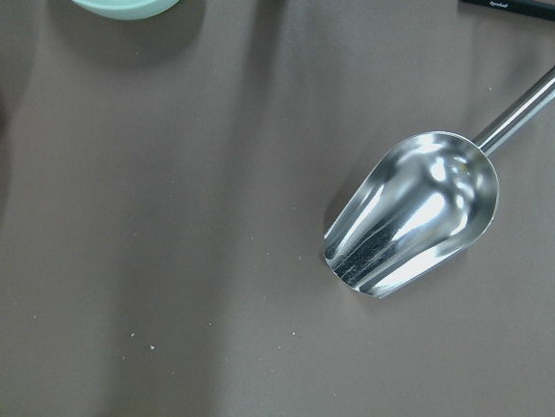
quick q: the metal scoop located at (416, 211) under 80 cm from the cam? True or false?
true
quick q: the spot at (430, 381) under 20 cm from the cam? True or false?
false
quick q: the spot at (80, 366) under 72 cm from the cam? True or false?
true
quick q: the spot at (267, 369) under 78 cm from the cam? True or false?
true
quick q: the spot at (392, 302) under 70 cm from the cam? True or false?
true
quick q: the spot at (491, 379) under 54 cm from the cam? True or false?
true
